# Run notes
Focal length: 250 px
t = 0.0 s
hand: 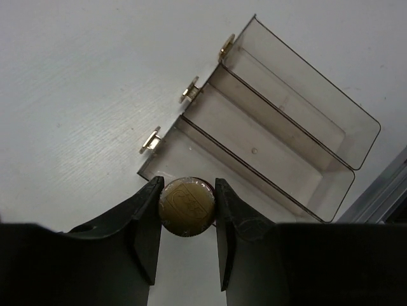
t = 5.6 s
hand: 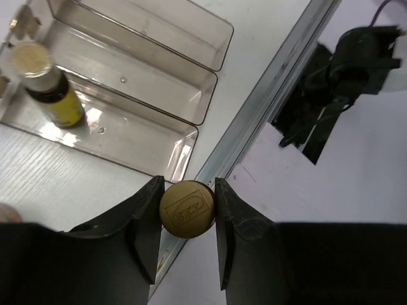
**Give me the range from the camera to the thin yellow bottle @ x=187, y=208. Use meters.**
0.117 m

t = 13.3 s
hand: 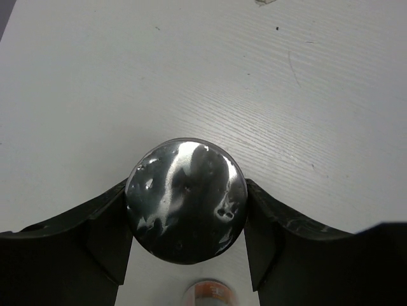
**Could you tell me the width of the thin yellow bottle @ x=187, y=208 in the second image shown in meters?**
0.026 m

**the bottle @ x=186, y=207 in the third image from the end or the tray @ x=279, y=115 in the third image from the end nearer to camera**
the bottle

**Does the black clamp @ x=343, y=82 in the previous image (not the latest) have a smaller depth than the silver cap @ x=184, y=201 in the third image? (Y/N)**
N

